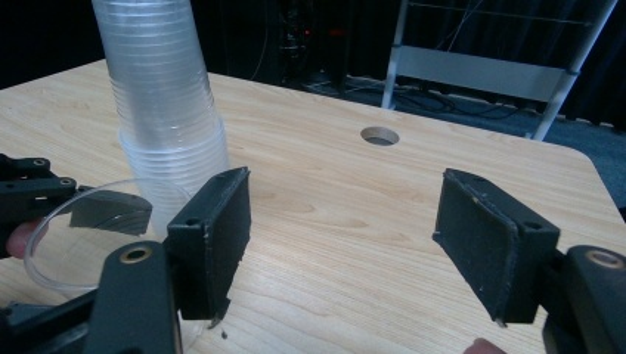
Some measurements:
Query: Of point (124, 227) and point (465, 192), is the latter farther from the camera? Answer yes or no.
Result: no
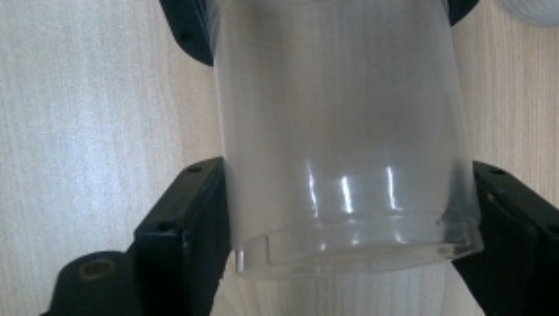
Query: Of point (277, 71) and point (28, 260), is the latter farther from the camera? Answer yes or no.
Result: yes
